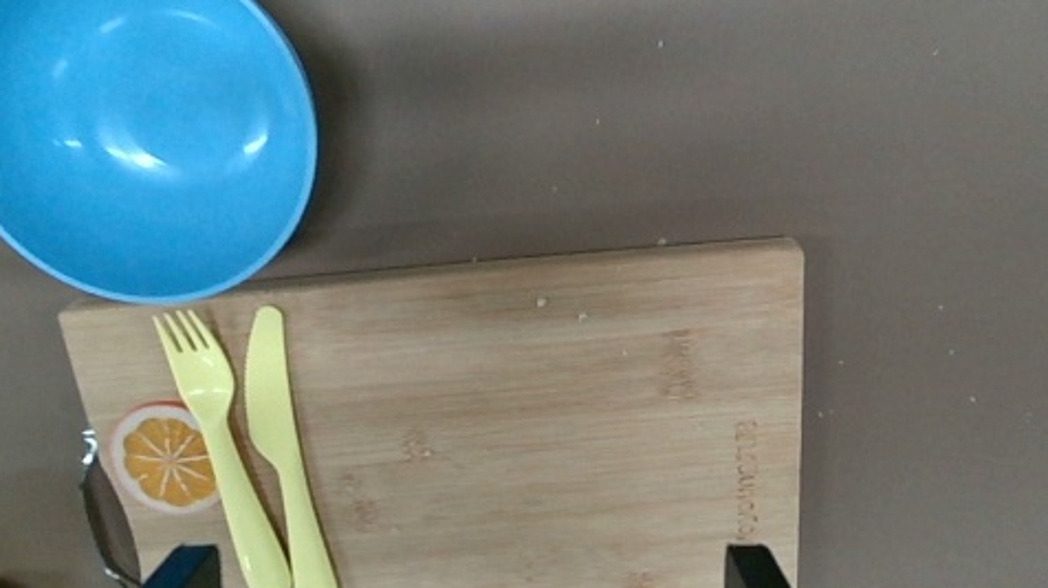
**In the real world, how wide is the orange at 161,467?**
Roughly 4.6 cm.

